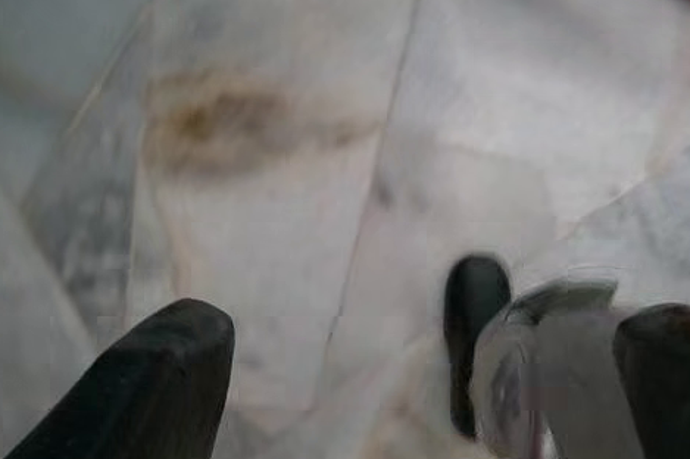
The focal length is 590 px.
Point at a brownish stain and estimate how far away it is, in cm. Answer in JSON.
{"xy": [214, 122], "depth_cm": 63.3}
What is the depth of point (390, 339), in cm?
63.4
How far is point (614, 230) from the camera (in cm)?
61.8
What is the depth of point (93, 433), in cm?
6.2
